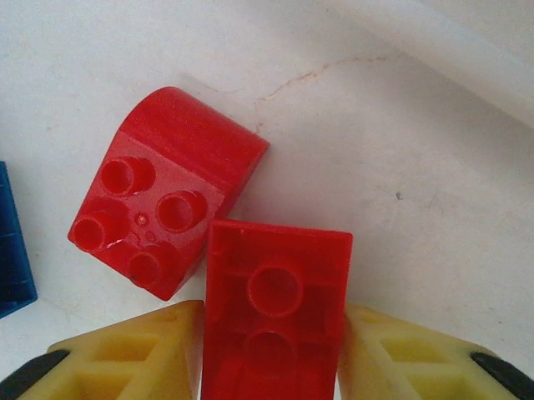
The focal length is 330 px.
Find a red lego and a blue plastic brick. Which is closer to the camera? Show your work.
Red lego: pixel (178, 162), depth ≈ 7.8 cm
Blue plastic brick: pixel (17, 287), depth ≈ 10.4 cm
Compare the depths: 7.8 < 10.4
Closer: red lego
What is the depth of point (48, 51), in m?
0.098
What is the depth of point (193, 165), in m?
0.078
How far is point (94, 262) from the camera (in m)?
0.105
